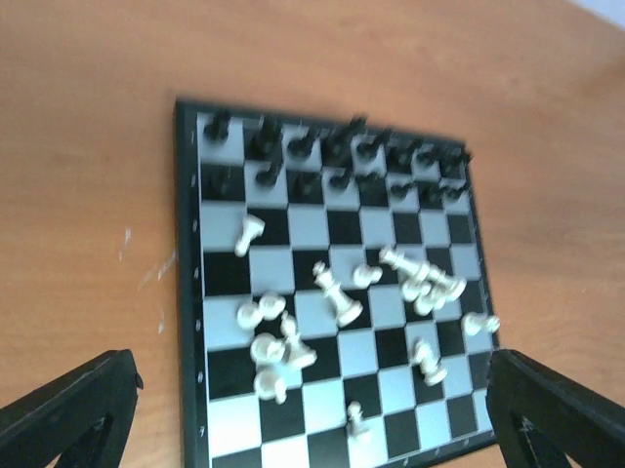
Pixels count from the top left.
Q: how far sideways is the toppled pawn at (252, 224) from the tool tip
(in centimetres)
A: 4.1 left
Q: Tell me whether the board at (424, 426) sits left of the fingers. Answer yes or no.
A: No.
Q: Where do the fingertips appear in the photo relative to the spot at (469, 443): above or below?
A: Above.
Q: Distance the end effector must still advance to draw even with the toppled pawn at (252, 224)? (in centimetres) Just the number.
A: 17.3
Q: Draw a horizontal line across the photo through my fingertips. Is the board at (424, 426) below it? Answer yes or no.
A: Yes.
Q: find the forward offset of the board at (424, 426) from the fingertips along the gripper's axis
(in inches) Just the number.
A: 5.3
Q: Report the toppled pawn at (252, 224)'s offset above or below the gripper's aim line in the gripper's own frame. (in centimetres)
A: 3.4 down
